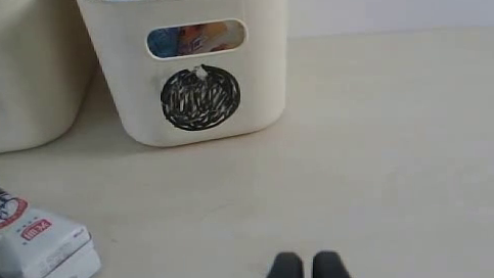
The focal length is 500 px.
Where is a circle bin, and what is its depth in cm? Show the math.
Location: (249, 72)
Endpoints: (91, 37), (285, 37)
Span in pixels = 285 − 91 = 194 px
Actual span ≈ 15.7 cm
Distance = focal length × actual span / span in pixels = 500 × 15.7 / 194 = 40.5 cm
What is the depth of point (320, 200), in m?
0.405
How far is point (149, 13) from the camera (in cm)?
37.9
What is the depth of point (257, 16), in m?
0.408
